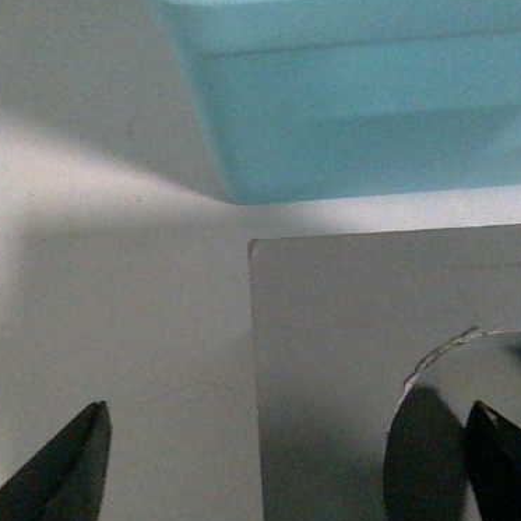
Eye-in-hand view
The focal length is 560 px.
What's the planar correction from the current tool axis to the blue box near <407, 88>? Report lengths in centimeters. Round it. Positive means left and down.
(-3, -5)

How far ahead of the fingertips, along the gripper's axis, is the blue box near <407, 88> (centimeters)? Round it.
5

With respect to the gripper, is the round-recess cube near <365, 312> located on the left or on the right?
right

